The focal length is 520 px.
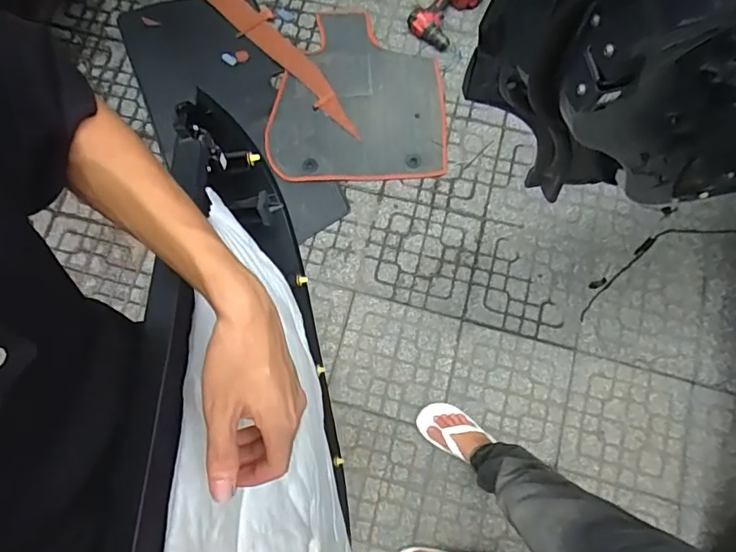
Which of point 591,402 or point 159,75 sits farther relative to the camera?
point 159,75

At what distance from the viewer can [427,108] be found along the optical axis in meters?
1.577

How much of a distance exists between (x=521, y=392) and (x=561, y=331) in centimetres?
19.5

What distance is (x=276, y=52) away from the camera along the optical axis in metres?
1.616

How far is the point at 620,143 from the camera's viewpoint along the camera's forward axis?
2.318 feet

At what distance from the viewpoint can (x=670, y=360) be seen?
4.703 feet

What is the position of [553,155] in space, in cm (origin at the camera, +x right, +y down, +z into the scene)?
(34.8, -23.0, 103.6)

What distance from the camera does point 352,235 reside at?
148.9 cm

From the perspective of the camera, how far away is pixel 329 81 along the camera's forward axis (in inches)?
63.20

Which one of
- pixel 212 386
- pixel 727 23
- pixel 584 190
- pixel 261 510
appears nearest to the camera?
pixel 212 386

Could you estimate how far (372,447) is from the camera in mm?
1339

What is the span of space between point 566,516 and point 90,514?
0.618 metres

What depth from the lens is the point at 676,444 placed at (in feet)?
4.544

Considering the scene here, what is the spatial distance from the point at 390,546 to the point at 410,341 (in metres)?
0.503

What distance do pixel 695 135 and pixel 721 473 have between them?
3.367 feet

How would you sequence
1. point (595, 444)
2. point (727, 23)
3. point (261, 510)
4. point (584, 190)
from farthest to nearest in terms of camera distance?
point (584, 190)
point (595, 444)
point (261, 510)
point (727, 23)

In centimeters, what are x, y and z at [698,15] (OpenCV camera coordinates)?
(23.8, -19.0, 40.6)

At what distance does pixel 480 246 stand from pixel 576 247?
261 millimetres

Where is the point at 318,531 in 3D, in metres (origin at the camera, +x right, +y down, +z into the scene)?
(-0.064, 0.321, 0.657)

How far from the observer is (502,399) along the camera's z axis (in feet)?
4.536

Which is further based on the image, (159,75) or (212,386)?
(159,75)

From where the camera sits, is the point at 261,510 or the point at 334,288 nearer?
the point at 261,510

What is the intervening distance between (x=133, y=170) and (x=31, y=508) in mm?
242
